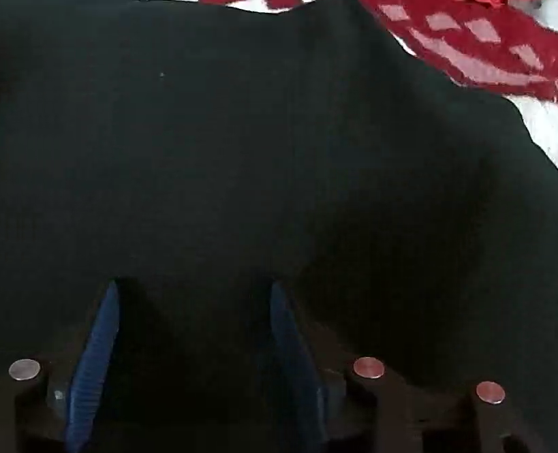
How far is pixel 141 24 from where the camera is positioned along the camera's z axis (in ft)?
0.506

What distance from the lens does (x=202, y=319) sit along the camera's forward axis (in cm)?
11.6

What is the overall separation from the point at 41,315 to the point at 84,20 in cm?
12.6

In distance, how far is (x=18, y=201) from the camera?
126 millimetres

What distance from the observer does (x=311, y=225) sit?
12.5cm

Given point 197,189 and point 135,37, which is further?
point 135,37

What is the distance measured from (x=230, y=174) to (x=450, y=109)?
79 mm

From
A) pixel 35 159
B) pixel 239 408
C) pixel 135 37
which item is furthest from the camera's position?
pixel 135 37

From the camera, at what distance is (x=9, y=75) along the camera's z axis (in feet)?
0.452

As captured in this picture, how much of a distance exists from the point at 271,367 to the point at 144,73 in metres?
0.112

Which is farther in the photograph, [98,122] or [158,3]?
[158,3]

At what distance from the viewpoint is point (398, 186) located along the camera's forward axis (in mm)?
126

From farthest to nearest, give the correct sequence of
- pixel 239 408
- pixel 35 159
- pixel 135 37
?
pixel 135 37 > pixel 35 159 > pixel 239 408

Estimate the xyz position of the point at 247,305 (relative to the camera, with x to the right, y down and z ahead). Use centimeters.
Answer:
(-0.8, 2.3, 11.8)

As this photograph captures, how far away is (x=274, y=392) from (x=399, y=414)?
0.161ft

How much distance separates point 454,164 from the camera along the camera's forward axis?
4.94 inches

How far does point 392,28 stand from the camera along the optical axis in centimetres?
20.2

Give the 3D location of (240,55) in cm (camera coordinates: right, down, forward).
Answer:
(-1.3, -6.5, 15.0)

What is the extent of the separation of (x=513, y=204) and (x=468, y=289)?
3.1cm

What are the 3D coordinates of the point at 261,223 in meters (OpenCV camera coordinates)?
(-0.005, -0.001, 0.126)

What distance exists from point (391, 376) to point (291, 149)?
0.079 meters

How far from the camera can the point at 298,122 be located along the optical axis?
5.41 inches

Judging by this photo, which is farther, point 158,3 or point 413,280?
point 158,3
